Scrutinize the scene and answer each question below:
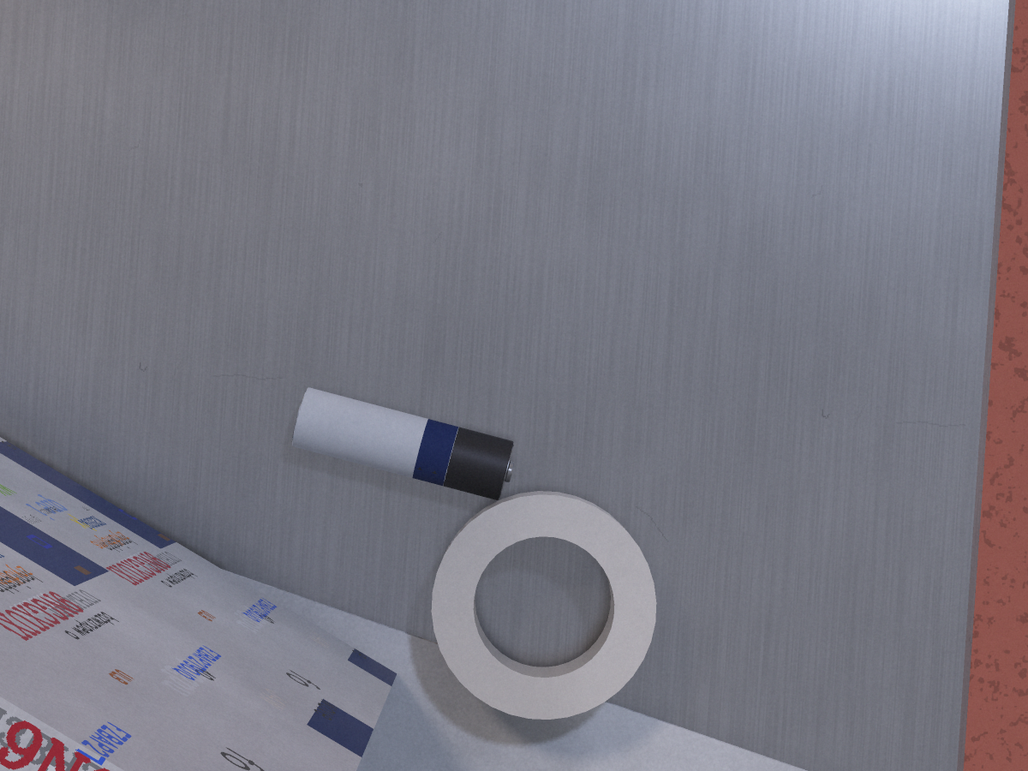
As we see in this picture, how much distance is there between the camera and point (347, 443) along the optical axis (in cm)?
49.7

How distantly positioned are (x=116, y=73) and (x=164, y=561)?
12.0 centimetres

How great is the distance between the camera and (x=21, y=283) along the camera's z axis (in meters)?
0.511

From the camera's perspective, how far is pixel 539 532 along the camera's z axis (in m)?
0.489

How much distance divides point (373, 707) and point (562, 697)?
0.058m

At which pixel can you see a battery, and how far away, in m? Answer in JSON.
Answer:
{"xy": [403, 444], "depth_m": 0.496}

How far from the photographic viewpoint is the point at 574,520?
1.606ft

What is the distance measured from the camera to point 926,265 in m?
0.511

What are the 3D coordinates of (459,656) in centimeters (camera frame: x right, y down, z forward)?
(-1.2, 6.1, 48.9)

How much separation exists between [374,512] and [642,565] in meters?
0.066

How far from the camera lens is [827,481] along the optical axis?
20.10 inches

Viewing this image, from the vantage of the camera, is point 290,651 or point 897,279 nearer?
point 290,651

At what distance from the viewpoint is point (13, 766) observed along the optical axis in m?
0.290

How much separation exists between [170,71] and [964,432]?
0.206 meters

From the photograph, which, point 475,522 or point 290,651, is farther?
point 475,522

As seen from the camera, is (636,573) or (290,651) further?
(636,573)

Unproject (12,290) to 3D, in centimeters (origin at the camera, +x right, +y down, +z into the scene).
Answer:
(-11.9, -2.2, 51.1)

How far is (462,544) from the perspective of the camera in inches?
19.27
